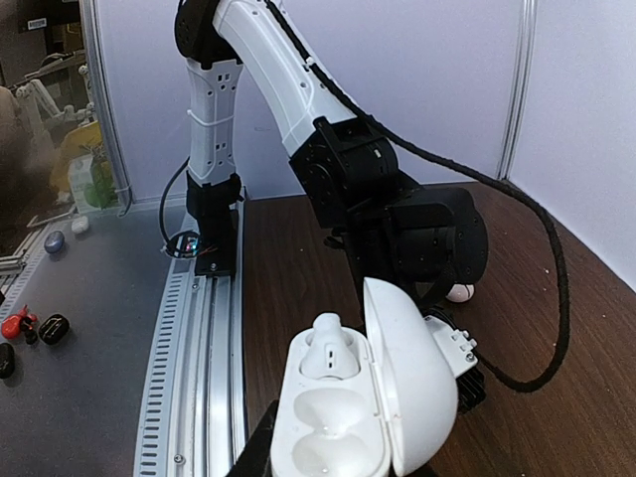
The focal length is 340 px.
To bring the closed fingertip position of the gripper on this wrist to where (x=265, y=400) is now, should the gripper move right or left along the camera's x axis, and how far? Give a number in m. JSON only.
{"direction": "left", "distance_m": 0.066}

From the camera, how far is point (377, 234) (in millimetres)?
272

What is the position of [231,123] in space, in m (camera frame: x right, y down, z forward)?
(-0.126, -0.155, 0.434)

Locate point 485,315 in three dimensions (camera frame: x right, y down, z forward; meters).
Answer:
(0.238, 0.116, 0.447)

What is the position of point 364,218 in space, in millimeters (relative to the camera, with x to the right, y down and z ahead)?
(32, -14, 264)

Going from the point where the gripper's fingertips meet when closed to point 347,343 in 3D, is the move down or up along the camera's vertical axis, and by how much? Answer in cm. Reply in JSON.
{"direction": "up", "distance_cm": 2.6}

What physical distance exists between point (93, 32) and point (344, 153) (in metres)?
0.646

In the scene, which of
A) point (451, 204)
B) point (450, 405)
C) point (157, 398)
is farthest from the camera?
point (157, 398)

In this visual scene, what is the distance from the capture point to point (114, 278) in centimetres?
51.1

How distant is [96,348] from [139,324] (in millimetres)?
77

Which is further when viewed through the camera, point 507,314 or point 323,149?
point 507,314

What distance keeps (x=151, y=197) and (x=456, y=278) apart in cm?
73.5

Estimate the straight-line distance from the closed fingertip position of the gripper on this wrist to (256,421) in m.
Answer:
0.287

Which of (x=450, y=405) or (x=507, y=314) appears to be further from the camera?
(x=507, y=314)

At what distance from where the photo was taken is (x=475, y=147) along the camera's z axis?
82.9 centimetres

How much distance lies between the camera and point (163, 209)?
0.687m

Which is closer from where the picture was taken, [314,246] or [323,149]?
[323,149]

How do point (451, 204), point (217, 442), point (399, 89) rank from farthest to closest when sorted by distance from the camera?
point (399, 89)
point (217, 442)
point (451, 204)

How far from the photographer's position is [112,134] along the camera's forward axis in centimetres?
62.8

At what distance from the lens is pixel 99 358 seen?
1.234 ft

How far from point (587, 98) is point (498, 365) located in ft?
1.998

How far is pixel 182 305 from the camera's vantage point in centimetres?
46.8

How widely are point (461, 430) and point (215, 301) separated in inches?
14.73

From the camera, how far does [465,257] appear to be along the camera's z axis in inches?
8.71

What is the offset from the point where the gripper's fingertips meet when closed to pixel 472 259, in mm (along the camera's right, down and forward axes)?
(107, -38, 136)

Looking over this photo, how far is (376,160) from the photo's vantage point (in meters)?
0.269

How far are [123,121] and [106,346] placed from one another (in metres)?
0.493
